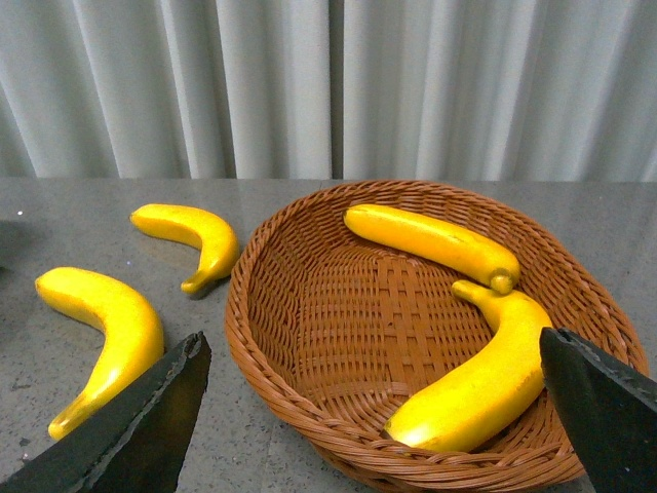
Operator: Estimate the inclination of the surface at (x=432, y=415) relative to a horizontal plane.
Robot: 3°
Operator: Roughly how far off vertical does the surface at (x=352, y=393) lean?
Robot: 89°
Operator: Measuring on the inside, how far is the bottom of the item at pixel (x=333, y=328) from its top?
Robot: 6 centimetres
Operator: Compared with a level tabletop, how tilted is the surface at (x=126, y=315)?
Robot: 2°
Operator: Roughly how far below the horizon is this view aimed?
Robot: 29°
